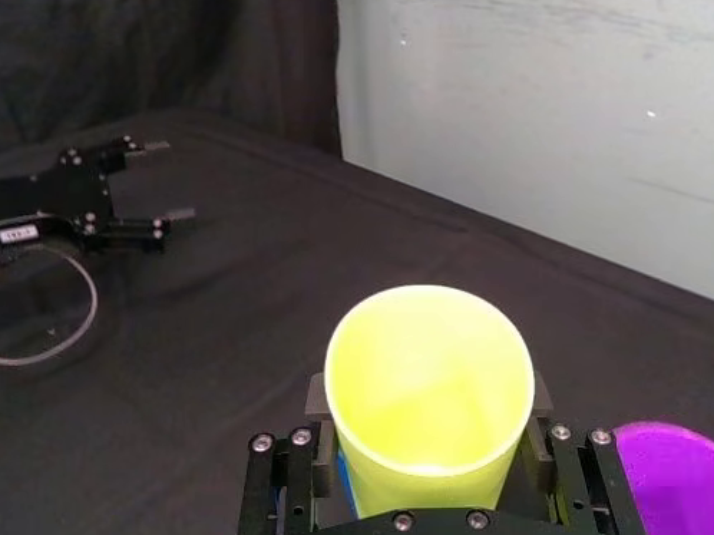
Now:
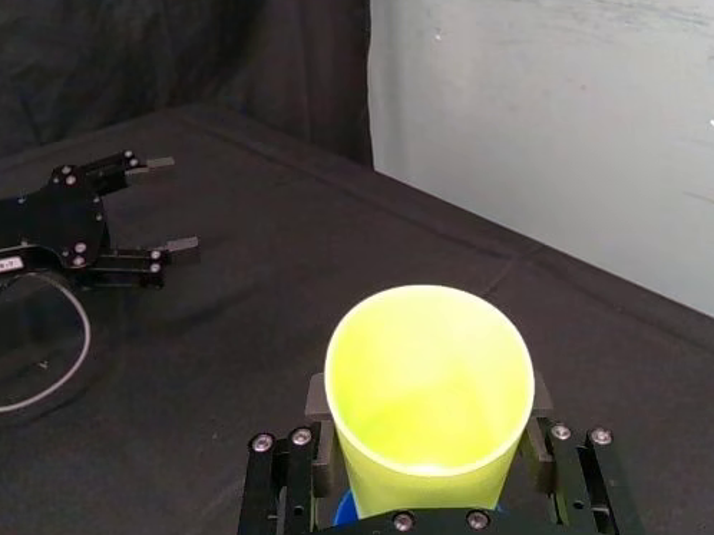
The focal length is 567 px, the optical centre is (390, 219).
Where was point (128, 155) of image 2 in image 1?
[126, 139]
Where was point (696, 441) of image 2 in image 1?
[627, 370]
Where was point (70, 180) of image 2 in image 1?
[77, 160]
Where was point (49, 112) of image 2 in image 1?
[34, 113]
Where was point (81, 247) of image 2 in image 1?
[90, 216]
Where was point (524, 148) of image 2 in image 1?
[485, 143]
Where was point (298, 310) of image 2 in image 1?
[282, 280]
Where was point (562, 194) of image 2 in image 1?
[521, 185]
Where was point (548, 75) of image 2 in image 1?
[505, 75]
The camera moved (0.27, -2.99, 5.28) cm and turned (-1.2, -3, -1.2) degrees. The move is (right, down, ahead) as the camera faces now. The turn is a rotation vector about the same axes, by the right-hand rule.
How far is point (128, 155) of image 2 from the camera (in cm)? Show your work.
Same point in image 1: (126, 139)
Lens distortion: small
With the camera's turn undone = (126, 139) rotated by (1.2, 3, 1.2) degrees = (162, 124)
Shift in x = 162 - 128 = 34 px
Pixels from centre = 162 - 390 = -228 px
Depth = (focal length * move right - pixels from centre * move ahead) / shift = (567 * 0.27 - (-228) * 5.28) / 34 = (153.09 - (-1203.84)) / 34 = 1356.93 / 34 = 39.9 cm
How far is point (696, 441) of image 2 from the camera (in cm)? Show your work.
Same point in image 1: (627, 370)
Lens distortion: small
With the camera's turn undone = (627, 370) rotated by (1.2, 3, 1.2) degrees = (658, 366)
Shift in y = 366 - 441 = -75 px
Pixels from centre = 366 - 219 = 147 px
Depth = (focal length * move down - pixels from centre * move ahead) / shift = (567 * (-2.99) - 147 * 5.28) / (-75) = (-1695.33 - 776.16) / (-75) = -2471.49 / (-75) = 33.0 cm
